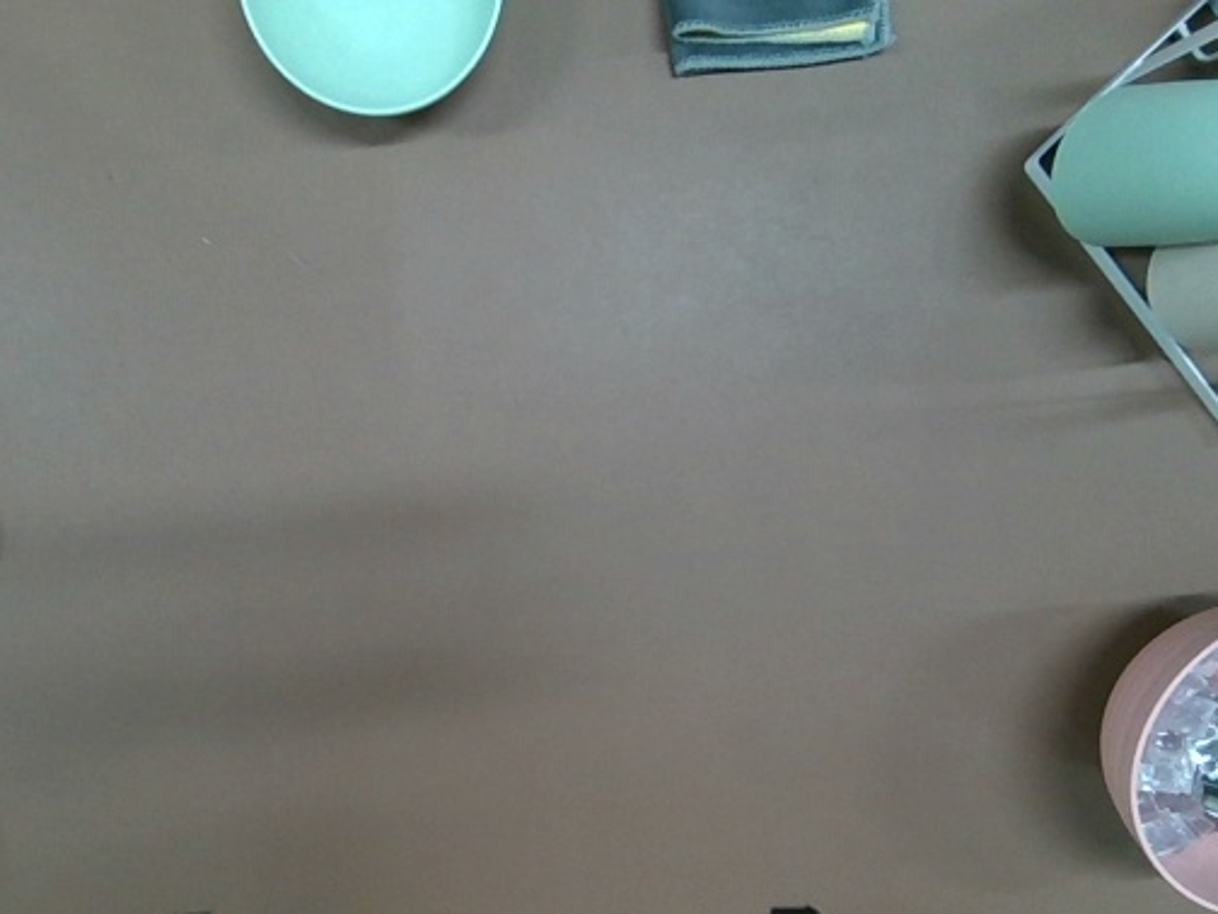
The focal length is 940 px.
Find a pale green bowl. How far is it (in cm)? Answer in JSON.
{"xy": [373, 59], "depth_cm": 51.3}
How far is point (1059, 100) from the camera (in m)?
0.534
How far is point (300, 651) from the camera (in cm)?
60.3
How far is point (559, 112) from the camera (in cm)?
53.4
